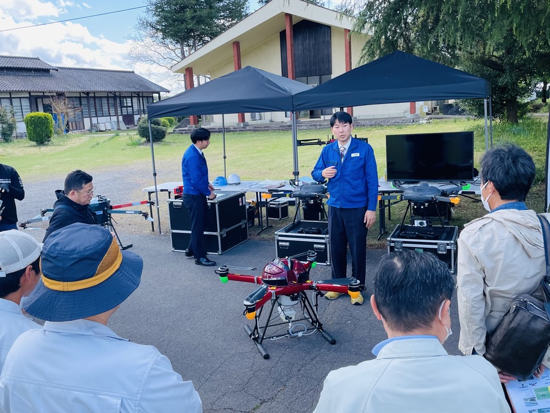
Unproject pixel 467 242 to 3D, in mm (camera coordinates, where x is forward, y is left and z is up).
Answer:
(2105, -829, -154)

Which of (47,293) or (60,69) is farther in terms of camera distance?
(60,69)

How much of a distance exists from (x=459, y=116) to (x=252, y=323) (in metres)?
23.4

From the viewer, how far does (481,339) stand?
2079 mm

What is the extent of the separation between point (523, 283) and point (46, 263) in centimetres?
180

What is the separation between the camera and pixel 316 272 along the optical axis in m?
5.96

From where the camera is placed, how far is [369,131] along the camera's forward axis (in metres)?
23.0

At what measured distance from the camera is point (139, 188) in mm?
12768

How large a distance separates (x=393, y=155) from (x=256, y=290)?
14.1 ft

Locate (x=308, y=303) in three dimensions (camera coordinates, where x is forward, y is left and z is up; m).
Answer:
(4.22, -0.29, -0.84)

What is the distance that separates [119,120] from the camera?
39.0 metres

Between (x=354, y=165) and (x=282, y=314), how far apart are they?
185 centimetres

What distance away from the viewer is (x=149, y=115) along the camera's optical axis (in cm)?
755

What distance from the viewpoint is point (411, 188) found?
248 inches

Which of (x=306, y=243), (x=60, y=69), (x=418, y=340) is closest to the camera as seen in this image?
(x=418, y=340)

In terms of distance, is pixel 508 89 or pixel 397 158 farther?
pixel 508 89

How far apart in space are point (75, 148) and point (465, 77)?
22492 mm

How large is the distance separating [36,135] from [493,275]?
2807 cm

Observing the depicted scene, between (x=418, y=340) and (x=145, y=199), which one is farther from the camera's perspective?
(x=145, y=199)

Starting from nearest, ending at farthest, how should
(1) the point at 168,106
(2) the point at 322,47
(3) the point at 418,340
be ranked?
(3) the point at 418,340
(1) the point at 168,106
(2) the point at 322,47

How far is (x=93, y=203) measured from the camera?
623 cm

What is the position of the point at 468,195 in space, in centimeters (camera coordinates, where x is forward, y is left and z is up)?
(671, -267, 15)

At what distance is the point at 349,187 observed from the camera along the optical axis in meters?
4.99
